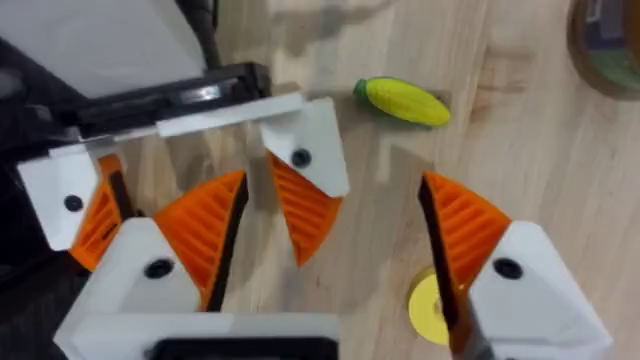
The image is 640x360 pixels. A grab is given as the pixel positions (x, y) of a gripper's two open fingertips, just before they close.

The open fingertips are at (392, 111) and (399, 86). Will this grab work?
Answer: No

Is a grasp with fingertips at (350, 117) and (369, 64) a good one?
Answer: No

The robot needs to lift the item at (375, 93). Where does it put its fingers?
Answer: [[391, 127], [410, 72]]

